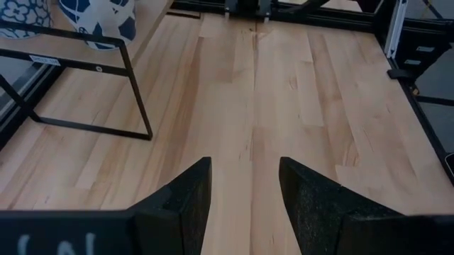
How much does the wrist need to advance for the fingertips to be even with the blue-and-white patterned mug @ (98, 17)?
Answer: 16.5 centimetres
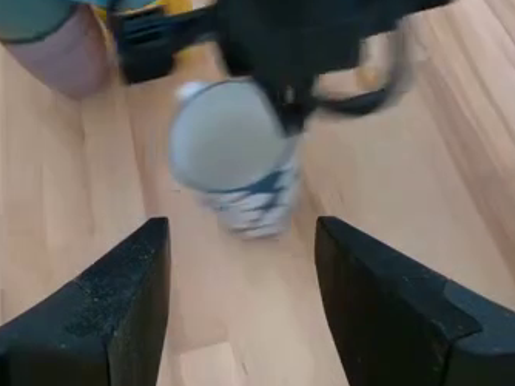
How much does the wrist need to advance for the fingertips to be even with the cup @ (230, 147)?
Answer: 20.6 centimetres
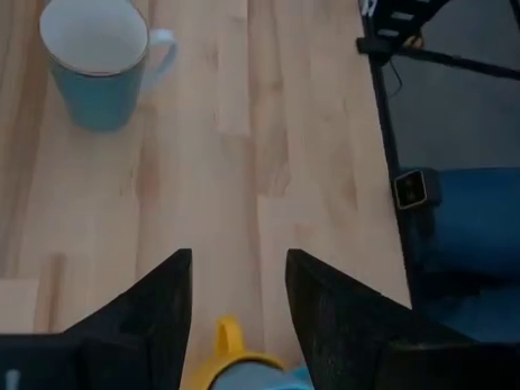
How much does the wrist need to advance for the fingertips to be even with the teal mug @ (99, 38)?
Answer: 24.5 centimetres
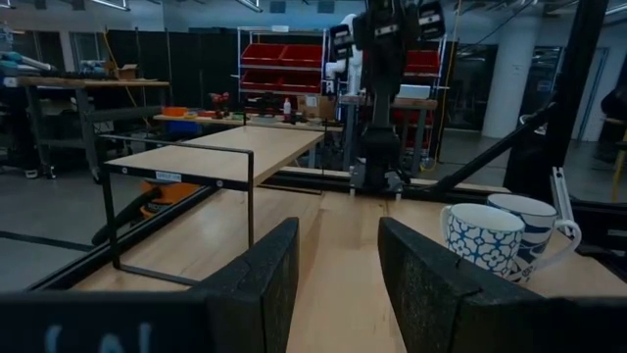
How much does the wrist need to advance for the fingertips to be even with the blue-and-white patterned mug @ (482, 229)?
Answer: 22.2 centimetres
